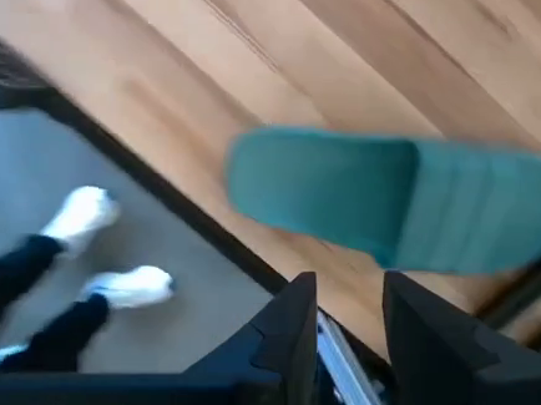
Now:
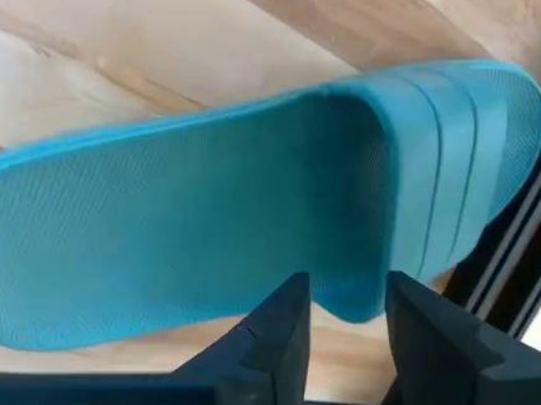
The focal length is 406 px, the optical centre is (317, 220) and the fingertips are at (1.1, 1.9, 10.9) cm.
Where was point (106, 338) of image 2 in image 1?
[270, 222]
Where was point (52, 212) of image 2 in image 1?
[275, 158]
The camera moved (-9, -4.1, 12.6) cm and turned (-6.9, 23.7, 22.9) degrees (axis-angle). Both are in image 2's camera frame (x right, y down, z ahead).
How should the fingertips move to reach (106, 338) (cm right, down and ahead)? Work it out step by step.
In image 1: (270, 222)
Lens distortion: small
Corrected for the turn = (270, 222) rotated by (6.9, -23.7, -22.9) degrees = (79, 228)
Disparity in y = 228 - 338 = -110 px
Pixels from centre = 228 - 220 = 8 px
Depth = (focal length × move down - pixels from centre × move ahead) / disparity = (406 × (-4.1) - 8 × 12.6) / (-110) = (-1664.6 - 100.8) / (-110) = -1765.4 / (-110) = 16.0 cm
Right of the camera = (x - centre x) × depth / focal length = (106 - 317) × 16.0 / 406 = -8.3 cm
Down from the camera = (y - centre y) × depth / focal length = (338 - 220) × 16.0 / 406 = 4.7 cm
From the fingertips = (right, down, depth) - fingertips = (-8.3, 4.7, 16.0) - (1.1, 1.9, 10.9) = (-9.4, 2.8, 5.1) cm
Would the fingertips close on that exact spot? no
